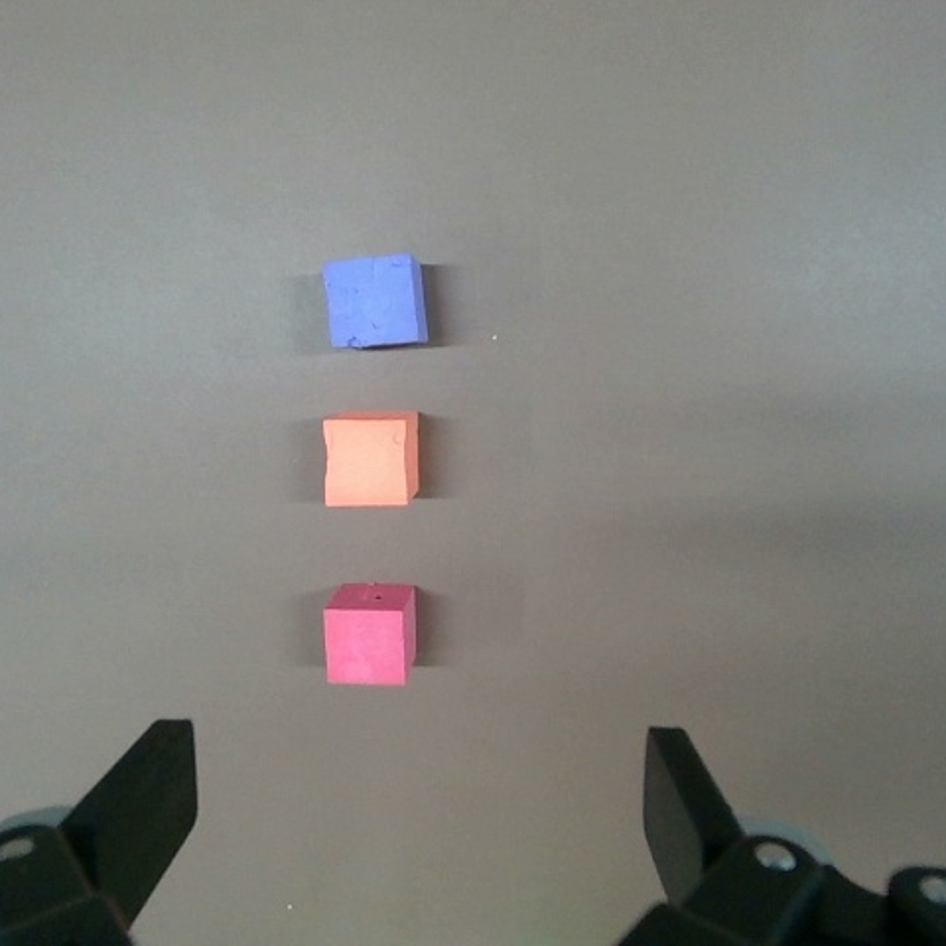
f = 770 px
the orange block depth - 21.3 in
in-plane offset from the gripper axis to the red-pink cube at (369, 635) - left by 2.5 in, then down by 3.4 in
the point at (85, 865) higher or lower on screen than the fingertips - lower
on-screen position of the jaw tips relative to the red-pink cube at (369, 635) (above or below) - below
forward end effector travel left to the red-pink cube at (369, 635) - 15.6 in
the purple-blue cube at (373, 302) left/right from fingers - left by 2.2 in
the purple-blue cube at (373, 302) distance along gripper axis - 14.7 in
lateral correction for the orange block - left by 2.4 in
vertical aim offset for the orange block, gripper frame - up by 1.7 in
